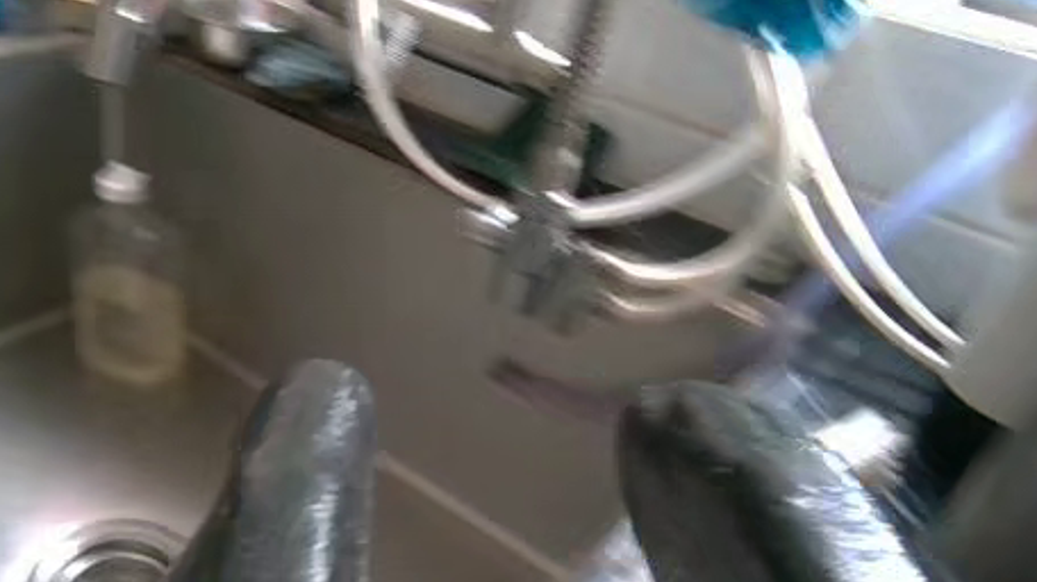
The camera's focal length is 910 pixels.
width (the bottle at (126, 244)):
79 millimetres
